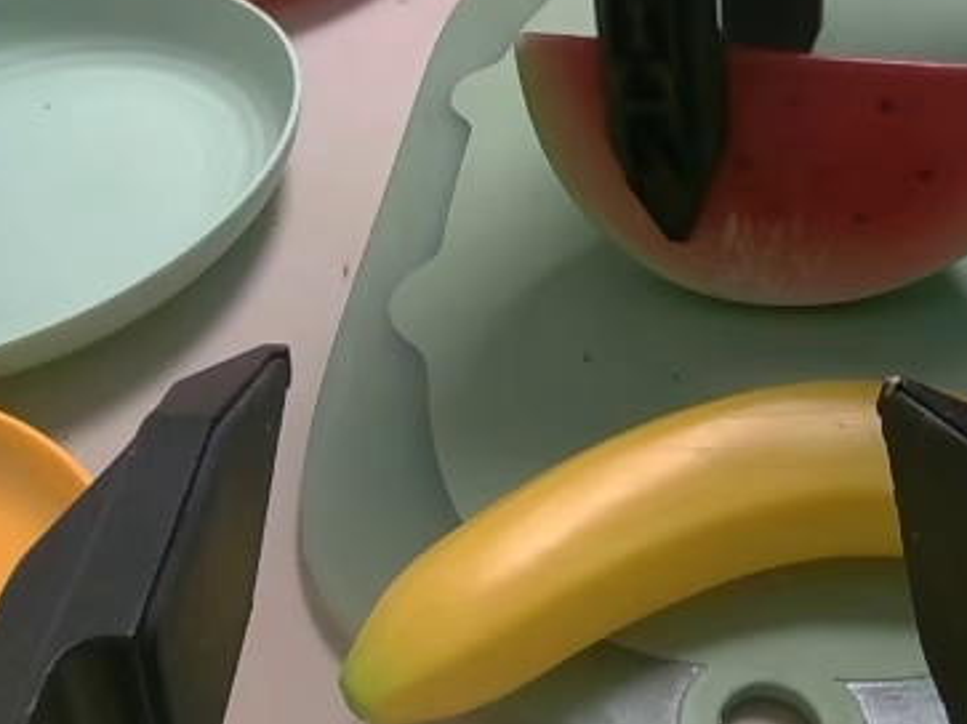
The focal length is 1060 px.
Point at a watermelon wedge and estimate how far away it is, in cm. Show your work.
Location: (819, 169)
Endpoints: (797, 304), (814, 57)
Size in the image = sqrt((814 - 797)^2 + (304 - 57)^2) = 248 px
True size: about 6.1 cm
Depth = focal length * true size / size in the image = 1060 * 6.1 / 248 = 26.1 cm
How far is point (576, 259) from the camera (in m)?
0.293
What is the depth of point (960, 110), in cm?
23.0
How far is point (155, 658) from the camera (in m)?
0.081
